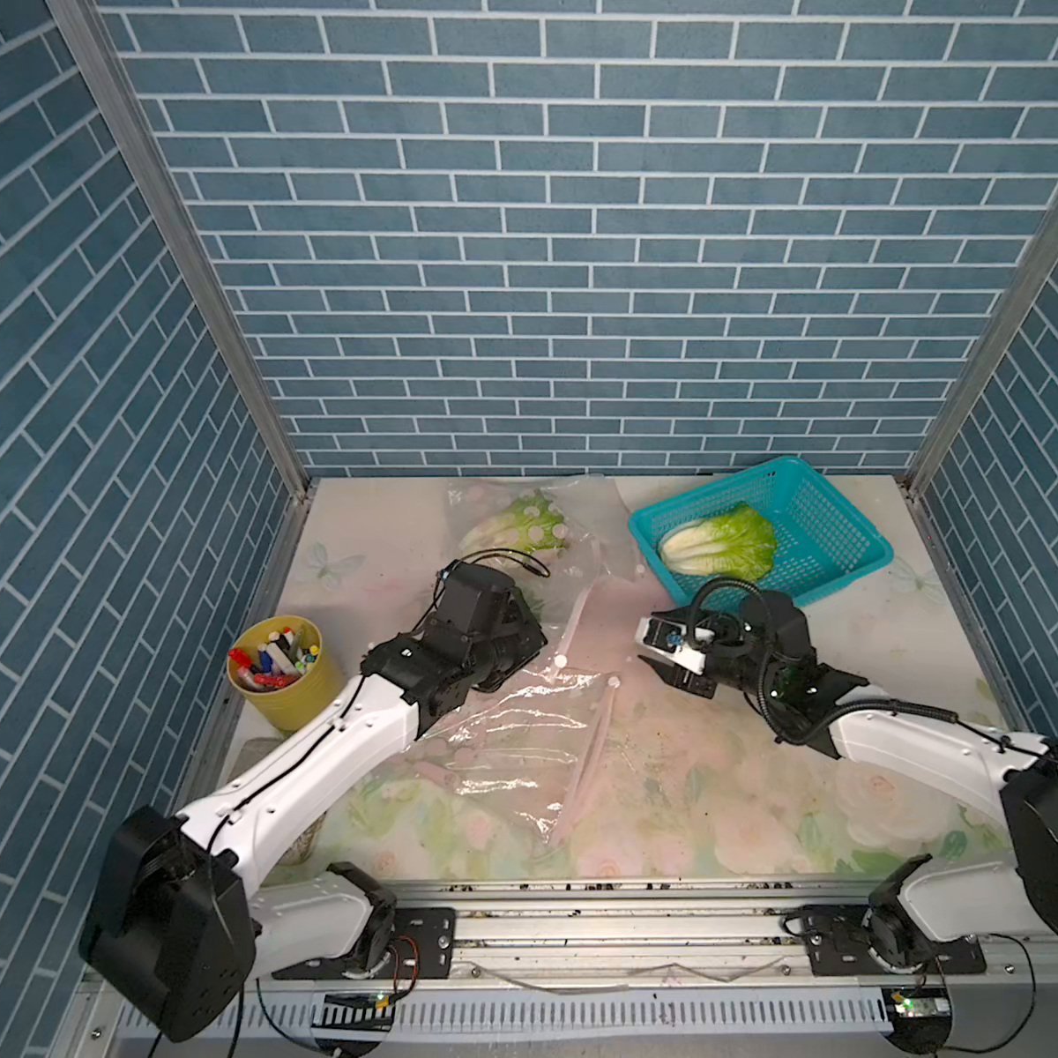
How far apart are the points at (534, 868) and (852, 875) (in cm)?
39.8
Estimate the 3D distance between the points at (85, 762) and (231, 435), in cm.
53.3
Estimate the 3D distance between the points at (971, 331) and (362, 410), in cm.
102.1
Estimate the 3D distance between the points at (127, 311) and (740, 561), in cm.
90.5
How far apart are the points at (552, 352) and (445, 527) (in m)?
0.345
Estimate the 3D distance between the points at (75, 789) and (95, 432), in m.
0.400
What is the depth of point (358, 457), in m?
1.226
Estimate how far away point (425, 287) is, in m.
0.972
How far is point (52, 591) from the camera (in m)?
0.678
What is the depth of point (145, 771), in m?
0.837
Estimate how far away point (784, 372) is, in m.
1.092
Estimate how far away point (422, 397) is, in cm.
112.5
